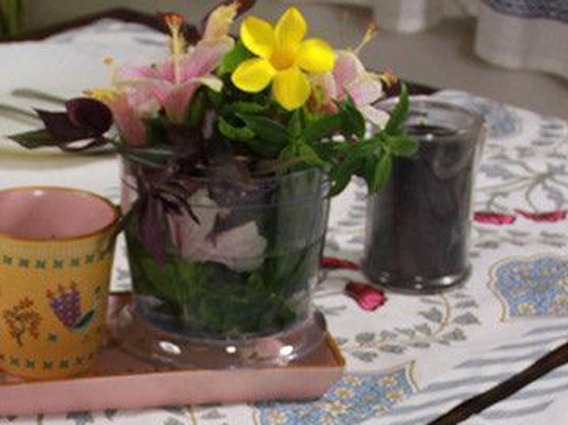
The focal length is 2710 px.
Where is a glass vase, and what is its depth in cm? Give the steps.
Location: (224, 265)
Edge pixels: (222, 166), (225, 364)
Apparent span = √((225 - 222)² + (364 - 166)²) = 198 px
Physical span ≈ 9.7 cm
Distance = focal length × physical span / apparent span = 2710 × 9.7 / 198 = 132.8 cm
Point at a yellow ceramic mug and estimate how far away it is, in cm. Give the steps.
Location: (35, 274)
Edge pixels: (18, 186), (55, 376)
Apparent span = √((55 - 18)² + (376 - 186)²) = 194 px
Physical span ≈ 9.5 cm
Distance = focal length × physical span / apparent span = 2710 × 9.5 / 194 = 132.7 cm
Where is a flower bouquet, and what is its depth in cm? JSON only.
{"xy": [235, 177], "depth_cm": 128.0}
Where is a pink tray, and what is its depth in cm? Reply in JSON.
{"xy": [140, 378], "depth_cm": 132.6}
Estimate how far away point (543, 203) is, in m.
1.565
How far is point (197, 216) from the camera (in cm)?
129.5
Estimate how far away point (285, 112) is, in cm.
126.8
